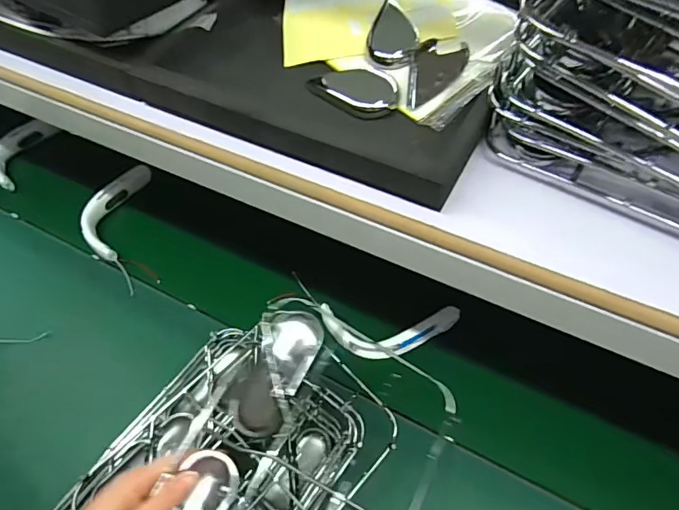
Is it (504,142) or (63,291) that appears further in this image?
(63,291)

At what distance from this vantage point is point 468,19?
42.6cm

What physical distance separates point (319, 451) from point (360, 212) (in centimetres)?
40.7

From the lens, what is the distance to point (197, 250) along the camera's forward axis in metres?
1.019

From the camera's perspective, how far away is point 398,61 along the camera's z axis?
41.8cm

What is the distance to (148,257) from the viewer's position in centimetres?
96.8

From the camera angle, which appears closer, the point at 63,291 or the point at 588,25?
the point at 588,25

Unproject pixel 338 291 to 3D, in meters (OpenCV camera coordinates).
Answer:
(-0.001, 0.087, 1.071)

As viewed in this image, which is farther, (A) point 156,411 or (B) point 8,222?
(B) point 8,222

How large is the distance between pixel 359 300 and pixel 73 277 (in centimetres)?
60.2

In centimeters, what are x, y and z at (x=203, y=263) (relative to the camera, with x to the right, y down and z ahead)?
(-30.4, 1.9, 100.7)

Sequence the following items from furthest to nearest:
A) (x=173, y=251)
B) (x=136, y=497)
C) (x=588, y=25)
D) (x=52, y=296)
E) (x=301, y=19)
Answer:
(x=173, y=251), (x=52, y=296), (x=301, y=19), (x=136, y=497), (x=588, y=25)

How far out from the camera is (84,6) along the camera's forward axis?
0.346 m

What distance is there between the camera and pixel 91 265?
0.896 meters

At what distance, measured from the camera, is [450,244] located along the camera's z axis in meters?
0.334

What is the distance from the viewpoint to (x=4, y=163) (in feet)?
3.466

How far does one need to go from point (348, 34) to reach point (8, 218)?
3.119 feet

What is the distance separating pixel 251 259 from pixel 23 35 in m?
0.632

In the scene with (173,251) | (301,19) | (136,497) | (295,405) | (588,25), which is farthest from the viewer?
(173,251)

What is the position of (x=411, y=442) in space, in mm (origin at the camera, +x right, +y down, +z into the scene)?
(118, 308, 738)

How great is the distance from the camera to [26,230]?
0.995 meters

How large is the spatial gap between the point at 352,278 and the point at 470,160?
0.710 meters

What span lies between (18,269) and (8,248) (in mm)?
87
